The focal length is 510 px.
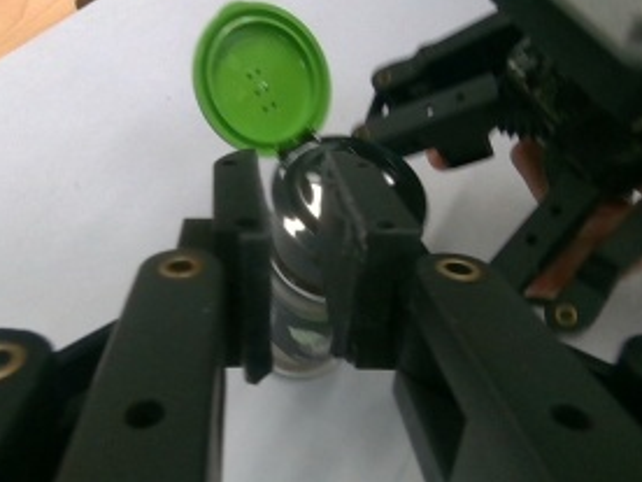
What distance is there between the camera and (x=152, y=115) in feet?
0.892

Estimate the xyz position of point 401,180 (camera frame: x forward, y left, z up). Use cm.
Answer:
(13.6, -2.0, 1.6)

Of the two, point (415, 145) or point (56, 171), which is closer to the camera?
point (415, 145)

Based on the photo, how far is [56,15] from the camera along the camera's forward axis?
1.097 ft

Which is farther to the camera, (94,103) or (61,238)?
(94,103)

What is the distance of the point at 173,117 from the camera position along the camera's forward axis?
0.898ft

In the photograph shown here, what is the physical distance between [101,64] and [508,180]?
0.797 ft

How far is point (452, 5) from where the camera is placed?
37.4 cm

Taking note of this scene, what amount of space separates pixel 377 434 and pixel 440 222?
0.113 metres

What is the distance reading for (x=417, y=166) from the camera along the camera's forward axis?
0.285 meters

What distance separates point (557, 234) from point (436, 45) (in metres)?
0.075

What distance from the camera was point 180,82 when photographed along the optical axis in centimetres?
28.9

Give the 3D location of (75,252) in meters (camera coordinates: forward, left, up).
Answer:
(0.220, 0.113, -0.005)

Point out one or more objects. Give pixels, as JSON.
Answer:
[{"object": "jar", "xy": [296, 229]}, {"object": "lid", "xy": [264, 73]}]

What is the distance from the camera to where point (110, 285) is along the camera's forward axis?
215mm

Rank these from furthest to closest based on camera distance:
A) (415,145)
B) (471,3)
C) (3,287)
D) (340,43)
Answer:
(471,3) > (340,43) > (3,287) > (415,145)

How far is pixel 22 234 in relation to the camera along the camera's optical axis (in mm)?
219

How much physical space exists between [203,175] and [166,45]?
0.346ft
